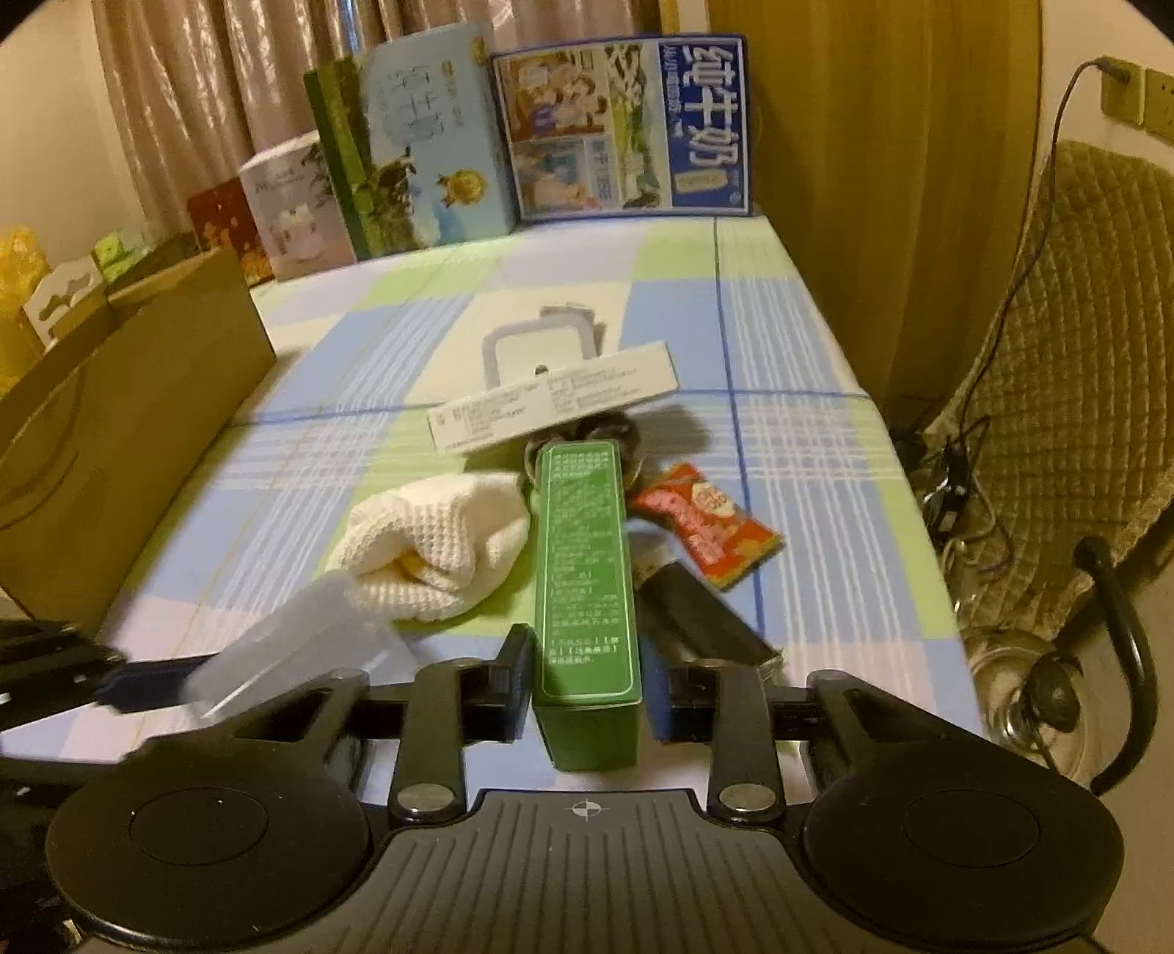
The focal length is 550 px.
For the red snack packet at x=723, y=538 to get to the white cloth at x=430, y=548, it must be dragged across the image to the left.
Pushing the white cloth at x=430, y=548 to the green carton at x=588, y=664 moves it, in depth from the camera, closer
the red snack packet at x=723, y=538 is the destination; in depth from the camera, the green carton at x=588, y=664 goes farther
